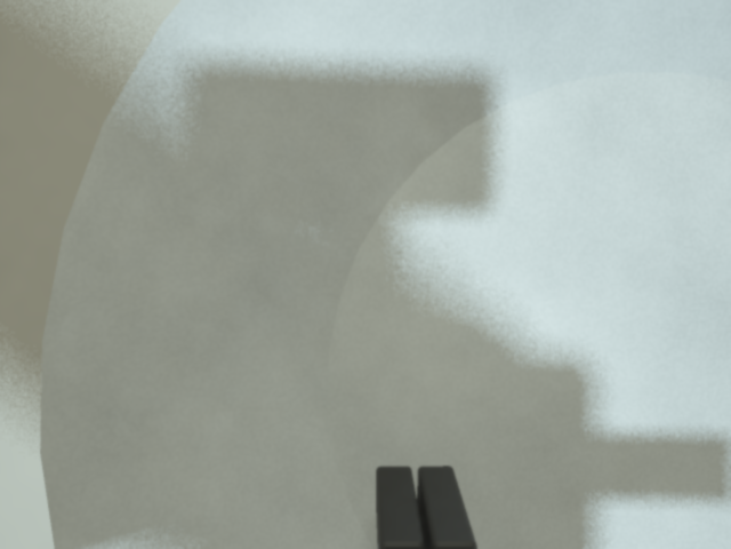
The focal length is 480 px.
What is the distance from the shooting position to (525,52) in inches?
4.03

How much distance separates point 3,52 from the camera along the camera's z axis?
0.12 meters

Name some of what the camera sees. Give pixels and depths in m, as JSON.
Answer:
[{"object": "plate", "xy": [401, 278], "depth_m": 0.106}]

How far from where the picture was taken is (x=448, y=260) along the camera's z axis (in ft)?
0.35

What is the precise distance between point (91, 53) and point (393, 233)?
0.08 meters

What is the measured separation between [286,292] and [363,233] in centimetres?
2.1

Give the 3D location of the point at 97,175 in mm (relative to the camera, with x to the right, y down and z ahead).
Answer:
(-49, -18, 88)

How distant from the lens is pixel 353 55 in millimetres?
98

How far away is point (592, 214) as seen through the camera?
0.343 ft

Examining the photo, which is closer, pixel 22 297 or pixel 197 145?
pixel 197 145

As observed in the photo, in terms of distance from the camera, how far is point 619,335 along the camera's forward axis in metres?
0.10

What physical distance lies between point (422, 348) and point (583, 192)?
0.161 ft

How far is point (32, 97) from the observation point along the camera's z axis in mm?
114

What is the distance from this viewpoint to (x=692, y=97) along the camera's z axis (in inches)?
4.08

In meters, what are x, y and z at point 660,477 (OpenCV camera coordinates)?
(0.064, 0.044, 0.104)

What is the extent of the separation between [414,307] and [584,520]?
2.34 inches
